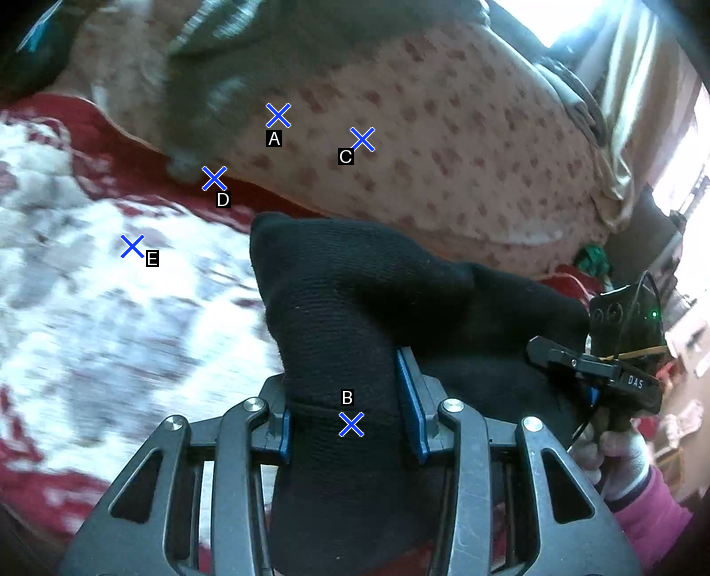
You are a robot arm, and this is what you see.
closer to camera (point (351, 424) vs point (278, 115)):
Point (351, 424).
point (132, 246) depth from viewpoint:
9 inches.
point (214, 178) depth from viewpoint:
14 inches.
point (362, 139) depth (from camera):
16 inches.
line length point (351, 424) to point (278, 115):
17 inches.
